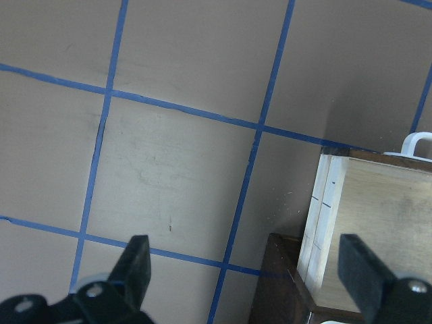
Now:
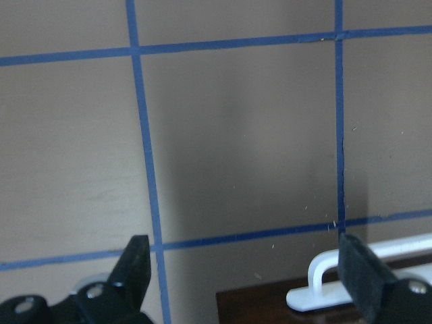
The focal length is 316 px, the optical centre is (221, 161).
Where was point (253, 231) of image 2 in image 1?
[334, 141]
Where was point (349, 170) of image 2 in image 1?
[423, 120]
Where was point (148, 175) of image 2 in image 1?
[274, 68]
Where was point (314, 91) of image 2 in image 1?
[419, 48]
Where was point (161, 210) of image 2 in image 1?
[273, 99]
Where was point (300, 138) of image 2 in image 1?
[396, 80]
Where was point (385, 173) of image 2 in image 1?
out of view
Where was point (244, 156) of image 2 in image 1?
[349, 79]
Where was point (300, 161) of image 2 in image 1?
[389, 99]
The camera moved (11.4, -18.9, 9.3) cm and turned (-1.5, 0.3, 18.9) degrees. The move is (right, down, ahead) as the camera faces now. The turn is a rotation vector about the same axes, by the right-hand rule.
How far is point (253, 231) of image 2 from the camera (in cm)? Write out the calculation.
Match in image 1: (334, 141)
Lens distortion: small
With the camera's turn undone = (334, 141) rotated by (1.5, -0.3, -18.9) degrees = (319, 98)
Parallax in y = 98 - 231 = -133 px
Pixels from centre = 98 - 161 = -63 px
Depth = (focal length * move down - pixels from centre * move ahead) / parallax = (316 * (-18.9) - (-63) * 9.3) / (-133) = (-5972.4 - (-585.9)) / (-133) = -5386.5 / (-133) = 40.5 cm
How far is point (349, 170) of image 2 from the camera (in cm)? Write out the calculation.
Match in image 1: (423, 120)
Lens distortion: small
With the camera's turn undone = (423, 120) rotated by (1.5, -0.3, -18.9) degrees = (396, 49)
Parallax in y = 49 - 170 = -121 px
Pixels from centre = 49 - 161 = -112 px
Depth = (focal length * move down - pixels from centre * move ahead) / parallax = (316 * (-18.9) - (-112) * 9.3) / (-121) = (-5972.4 - (-1041.6)) / (-121) = -4930.8 / (-121) = 40.8 cm
